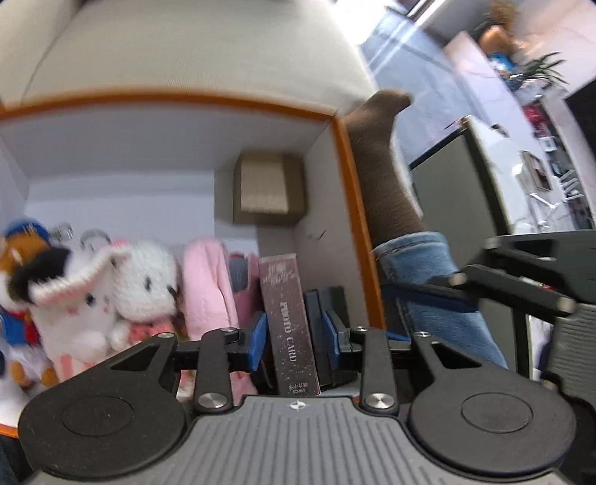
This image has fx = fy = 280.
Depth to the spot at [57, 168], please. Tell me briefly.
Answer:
16.2cm.
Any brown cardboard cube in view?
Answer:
Yep
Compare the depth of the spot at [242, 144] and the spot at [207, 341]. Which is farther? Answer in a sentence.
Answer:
The spot at [242, 144] is the farther one.
